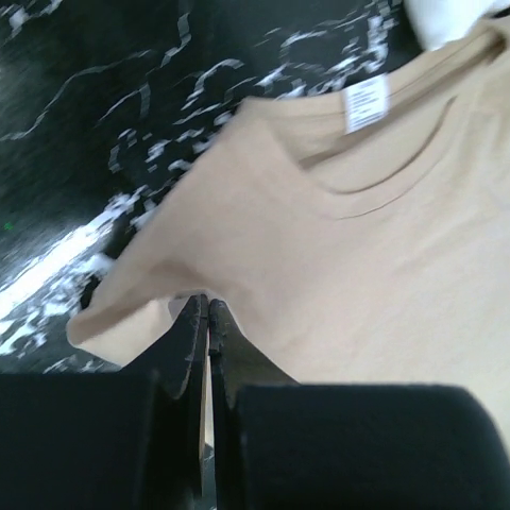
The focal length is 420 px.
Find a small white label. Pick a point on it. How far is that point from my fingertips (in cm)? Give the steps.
Where the fingertips would meet: at (209, 312), depth ≈ 14.9 cm
Small white label: at (366, 100), depth ≈ 26.4 cm
Forward = object depth - fingertip depth = 26.4 - 14.9 = 11.5 cm
Right of the fingertips ≈ 9.9 cm
Down from the fingertips ≈ -12.1 cm
Straight-line distance = √(forward² + right² + down²) = √(11.5² + 9.9² + (-12.1)²) = 19.4 cm
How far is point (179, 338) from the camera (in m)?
0.105
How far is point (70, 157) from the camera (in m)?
0.218
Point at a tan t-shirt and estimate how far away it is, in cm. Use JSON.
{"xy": [381, 252], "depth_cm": 31.8}
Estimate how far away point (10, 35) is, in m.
0.192
